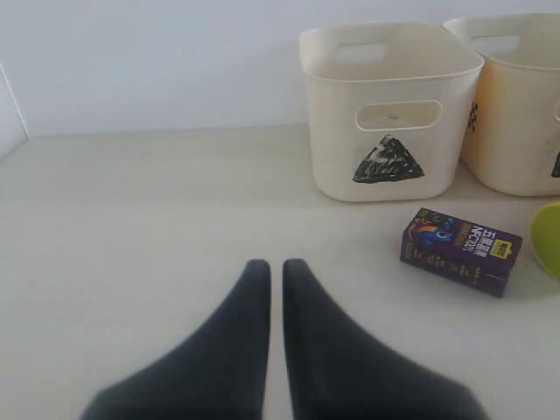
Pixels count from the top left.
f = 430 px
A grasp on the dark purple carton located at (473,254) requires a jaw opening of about 0.055 m.
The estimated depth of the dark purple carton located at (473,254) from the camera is 0.356 m.
